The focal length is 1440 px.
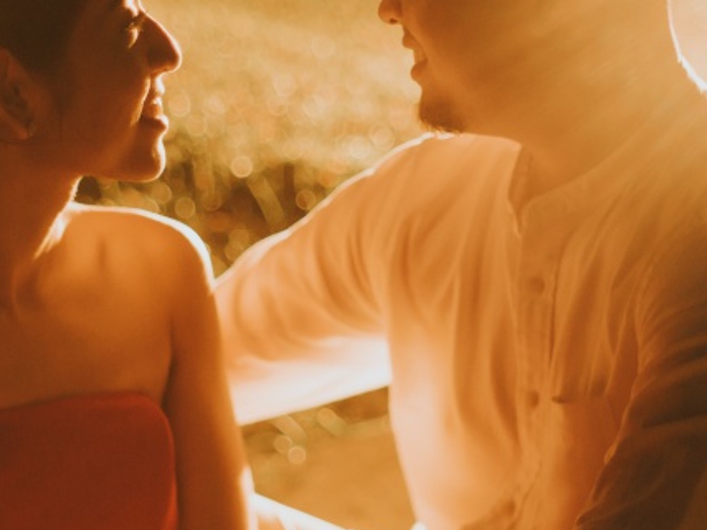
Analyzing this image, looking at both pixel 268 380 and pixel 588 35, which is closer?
pixel 588 35

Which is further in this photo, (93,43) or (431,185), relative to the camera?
(431,185)

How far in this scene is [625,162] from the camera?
8.39 ft

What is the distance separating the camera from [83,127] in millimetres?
2467

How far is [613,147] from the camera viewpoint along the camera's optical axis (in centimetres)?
260

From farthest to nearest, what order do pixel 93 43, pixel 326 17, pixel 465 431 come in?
pixel 326 17, pixel 465 431, pixel 93 43

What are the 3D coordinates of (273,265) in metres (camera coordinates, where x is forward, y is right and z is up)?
(3.20, -0.18, 0.00)

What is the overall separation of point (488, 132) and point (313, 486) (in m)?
2.28

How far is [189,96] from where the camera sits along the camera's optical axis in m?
8.14

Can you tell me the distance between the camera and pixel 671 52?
2605mm

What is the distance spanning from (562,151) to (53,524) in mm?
1133

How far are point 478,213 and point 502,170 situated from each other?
0.10 m

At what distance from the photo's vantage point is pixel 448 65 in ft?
8.63

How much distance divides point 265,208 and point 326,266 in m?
3.41

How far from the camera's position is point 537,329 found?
2664mm

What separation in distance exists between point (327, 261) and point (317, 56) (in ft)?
21.4

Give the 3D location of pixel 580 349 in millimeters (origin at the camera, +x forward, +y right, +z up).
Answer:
(2593, 404, -150)

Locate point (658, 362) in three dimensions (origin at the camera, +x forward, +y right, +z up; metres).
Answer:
(2.24, 0.47, -0.15)

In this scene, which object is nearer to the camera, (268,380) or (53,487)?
(53,487)

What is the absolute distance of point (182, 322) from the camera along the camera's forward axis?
2.76m

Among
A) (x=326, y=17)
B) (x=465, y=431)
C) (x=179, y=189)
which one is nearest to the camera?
(x=465, y=431)

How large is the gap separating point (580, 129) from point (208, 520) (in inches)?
39.5

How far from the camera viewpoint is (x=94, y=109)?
8.07ft
